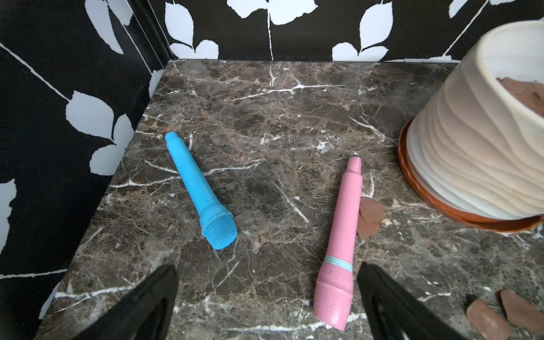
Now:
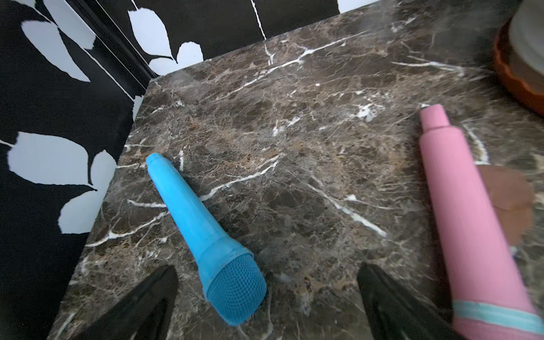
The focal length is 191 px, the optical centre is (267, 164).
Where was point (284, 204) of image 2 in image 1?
[257, 192]
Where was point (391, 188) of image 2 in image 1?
[319, 198]
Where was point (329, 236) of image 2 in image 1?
[278, 216]
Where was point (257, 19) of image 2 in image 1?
[269, 42]
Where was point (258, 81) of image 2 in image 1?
[258, 96]
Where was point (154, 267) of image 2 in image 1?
[164, 211]
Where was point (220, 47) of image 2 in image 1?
[235, 52]
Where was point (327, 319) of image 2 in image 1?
[265, 257]
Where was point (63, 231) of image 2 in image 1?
[91, 171]
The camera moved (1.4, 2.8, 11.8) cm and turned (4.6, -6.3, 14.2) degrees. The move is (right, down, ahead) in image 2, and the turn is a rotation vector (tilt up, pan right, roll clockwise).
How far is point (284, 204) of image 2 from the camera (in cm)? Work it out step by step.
In image 1: (257, 192)
Lens distortion: small
Corrected for the turn = (257, 192) rotated by (-4.6, 6.3, -14.2) degrees = (287, 207)
Shift in x = 287 - 284 = 3 px, too small to triangulate
Estimated depth ~ 21.0 cm
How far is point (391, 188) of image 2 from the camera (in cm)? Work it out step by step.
In image 1: (319, 198)
Lens distortion: small
Corrected for the turn = (319, 198) rotated by (-4.6, 6.3, -14.2) degrees = (352, 198)
Shift in x = 352 - 391 = -39 px
Pixels from centre = 352 - 267 = 85 px
Depth = (focal length * move right - pixels from centre * move ahead) / shift = (191 * 1.4 - 85 * 11.8) / (-39) = (267.4 - 1003) / (-39) = -735.6 / (-39) = 18.9 cm
